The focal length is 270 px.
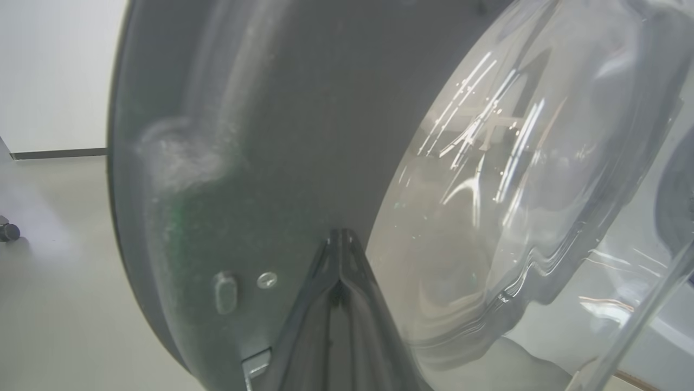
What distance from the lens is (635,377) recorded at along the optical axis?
34.6 cm
